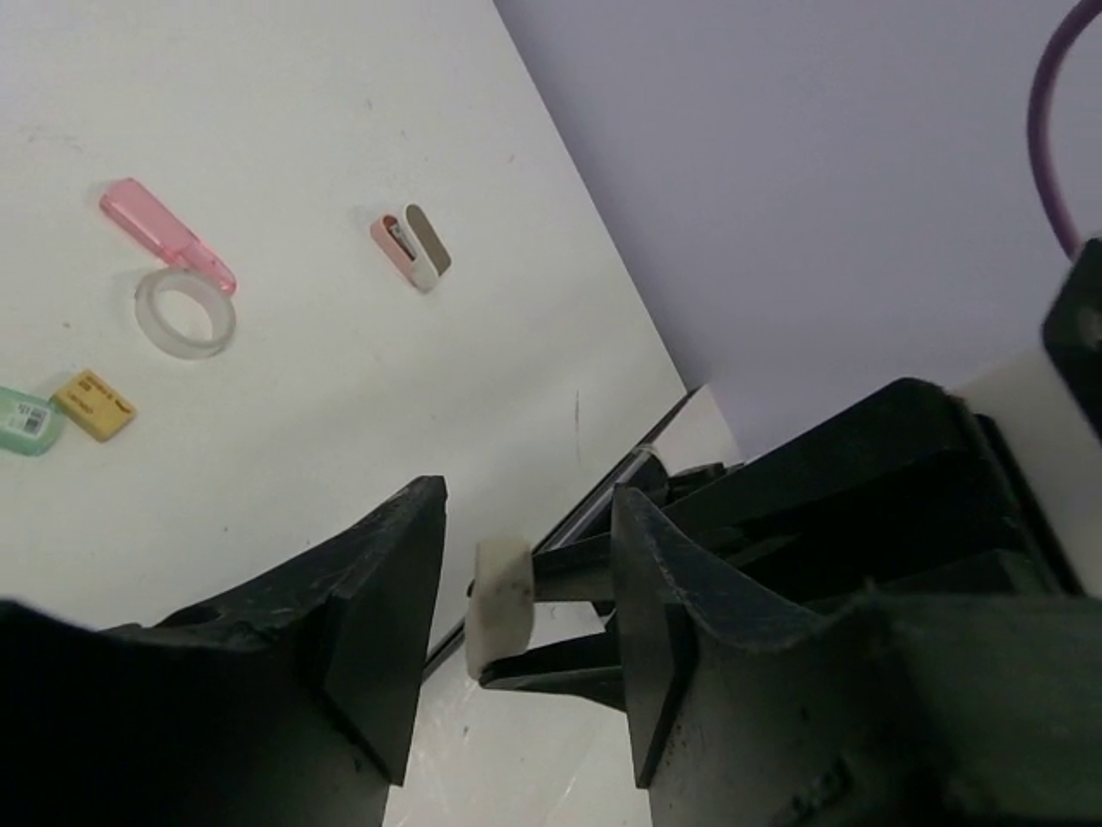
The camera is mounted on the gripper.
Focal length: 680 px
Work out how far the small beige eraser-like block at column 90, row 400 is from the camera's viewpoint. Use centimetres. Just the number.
34.3
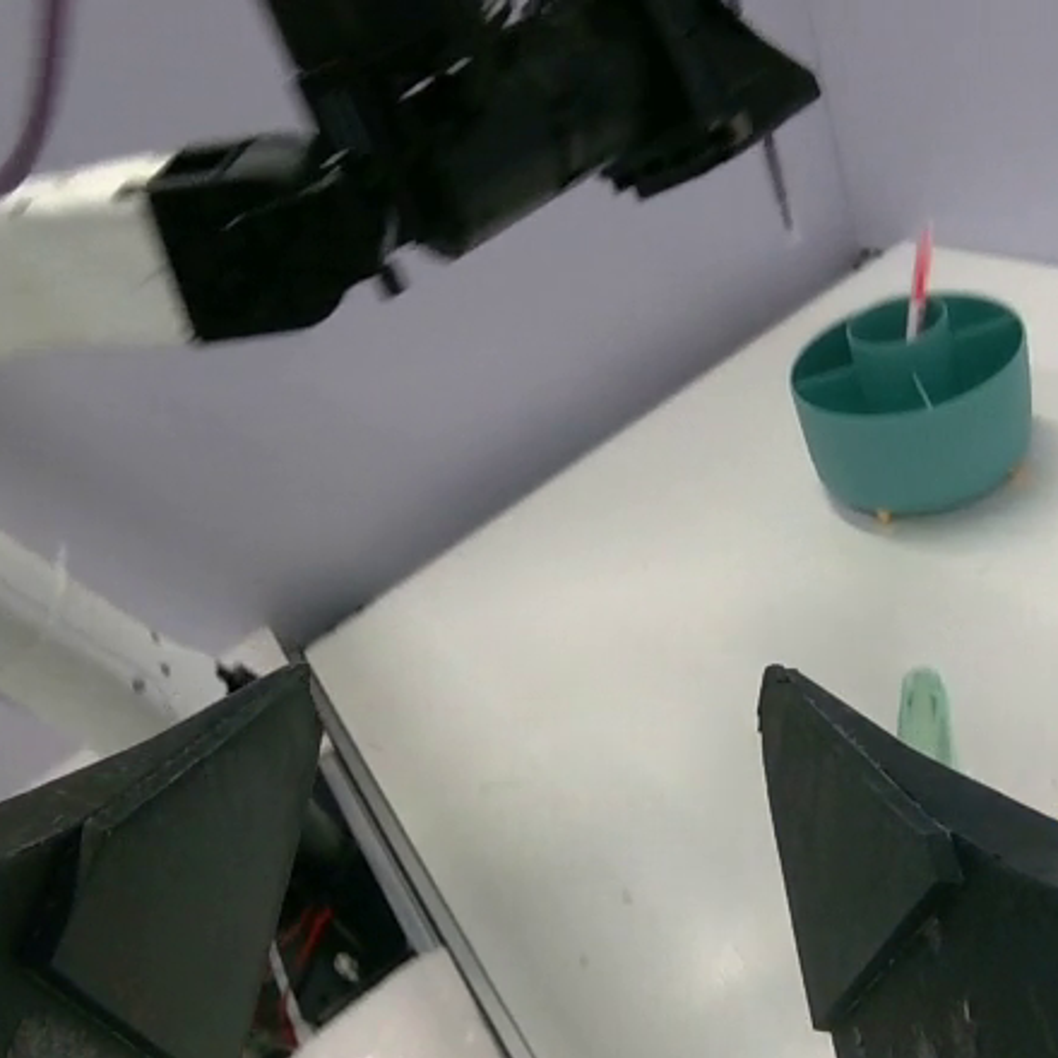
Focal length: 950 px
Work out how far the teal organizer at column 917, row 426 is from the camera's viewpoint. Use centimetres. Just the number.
56.9
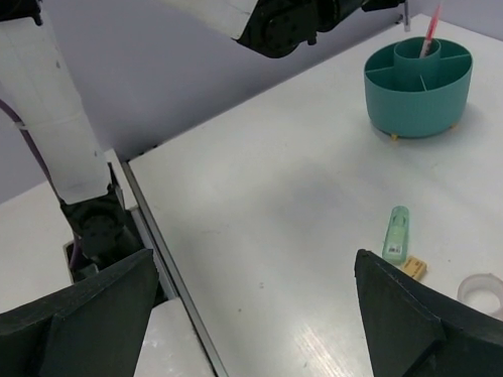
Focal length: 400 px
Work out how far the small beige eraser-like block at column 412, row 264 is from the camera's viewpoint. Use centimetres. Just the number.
45.0
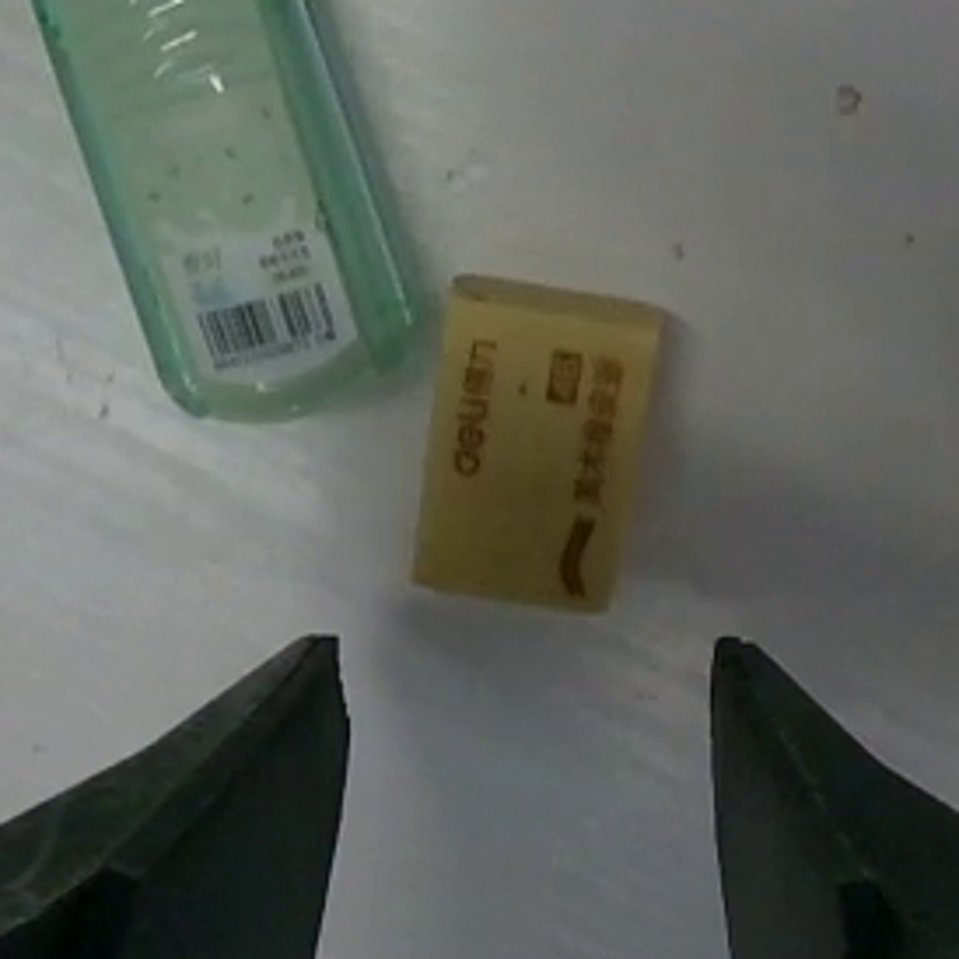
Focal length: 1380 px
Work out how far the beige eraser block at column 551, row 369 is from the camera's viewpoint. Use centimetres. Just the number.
13.9
